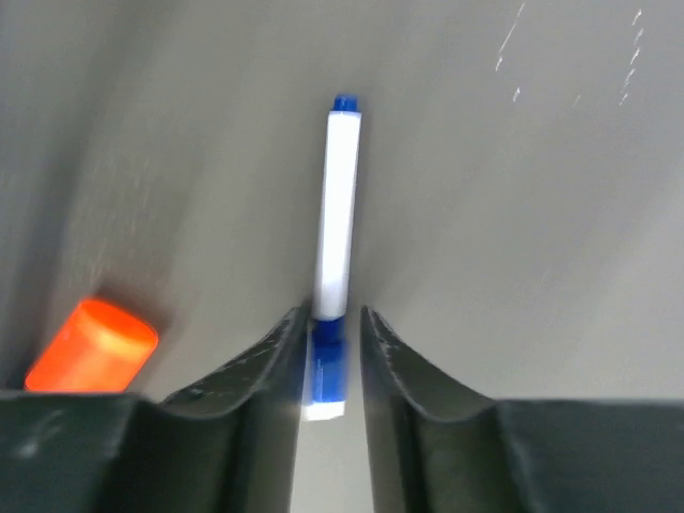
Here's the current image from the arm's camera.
Taking depth into account, the surface at (584, 232) and the surface at (104, 152) are 168 millimeters apart.
Straight-line distance, the surface at (478, 395) to the surface at (266, 181): 90 millimeters.
From the viewpoint of this photo, the surface at (478, 395) is 76 millimeters away.
The real-world distance between the surface at (335, 206) and the surface at (22, 97) is approximately 92 millimeters.
The surface at (266, 181) sits 133 millimeters from the camera.
Of the two, the surface at (584, 232) and the surface at (335, 206), the one nearest the camera is the surface at (335, 206).
The image puts the surface at (22, 97) at a depth of 114 millimeters.
